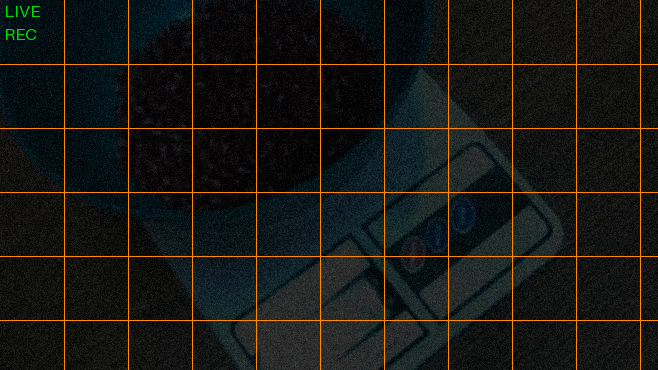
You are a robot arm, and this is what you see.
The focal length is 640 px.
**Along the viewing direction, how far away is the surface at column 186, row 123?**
27.9cm

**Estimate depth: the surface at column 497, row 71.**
33.3cm

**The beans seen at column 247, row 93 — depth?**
28.0cm

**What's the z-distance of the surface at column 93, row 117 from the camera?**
28.7cm

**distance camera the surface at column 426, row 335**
27.4cm

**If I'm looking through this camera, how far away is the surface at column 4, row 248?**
32.7cm

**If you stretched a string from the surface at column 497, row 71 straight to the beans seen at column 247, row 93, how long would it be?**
13.7cm

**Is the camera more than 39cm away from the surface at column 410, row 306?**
no

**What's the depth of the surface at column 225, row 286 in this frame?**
28.8cm

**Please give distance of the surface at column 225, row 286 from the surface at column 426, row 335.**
9.1cm

